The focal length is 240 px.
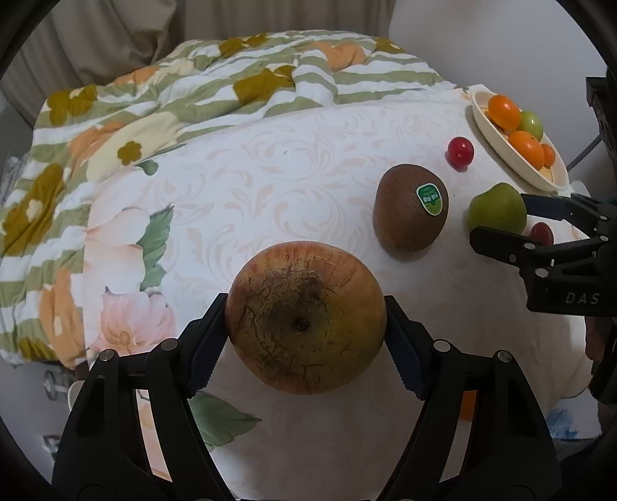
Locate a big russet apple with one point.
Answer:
[305, 328]

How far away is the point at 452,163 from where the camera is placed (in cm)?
19.6

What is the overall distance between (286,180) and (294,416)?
6.55 inches

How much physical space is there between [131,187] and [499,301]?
342 millimetres

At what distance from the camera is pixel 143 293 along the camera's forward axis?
0.138 metres

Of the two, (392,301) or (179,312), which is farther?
(179,312)

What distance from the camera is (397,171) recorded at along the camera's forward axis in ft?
0.479

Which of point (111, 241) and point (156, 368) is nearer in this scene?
point (156, 368)

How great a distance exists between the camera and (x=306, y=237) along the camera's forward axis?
0.161 meters

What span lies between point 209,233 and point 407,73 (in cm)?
84.4

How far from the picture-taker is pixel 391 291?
0.145 metres

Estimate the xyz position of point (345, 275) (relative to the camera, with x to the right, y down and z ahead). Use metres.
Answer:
(0.014, 0.015, 0.087)

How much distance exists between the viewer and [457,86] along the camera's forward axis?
0.572m

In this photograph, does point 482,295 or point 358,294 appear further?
point 482,295

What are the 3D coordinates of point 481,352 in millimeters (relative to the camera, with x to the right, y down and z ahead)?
(127, 86, 123)

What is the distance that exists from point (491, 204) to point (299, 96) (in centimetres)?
41.3

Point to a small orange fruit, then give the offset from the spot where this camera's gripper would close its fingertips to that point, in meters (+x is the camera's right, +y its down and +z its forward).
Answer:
(467, 405), offset (0.096, 0.067, -0.042)

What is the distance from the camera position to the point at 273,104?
17.35 inches

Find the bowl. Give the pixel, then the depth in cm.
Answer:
(498, 143), 19.6 cm

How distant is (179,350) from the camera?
0.221ft
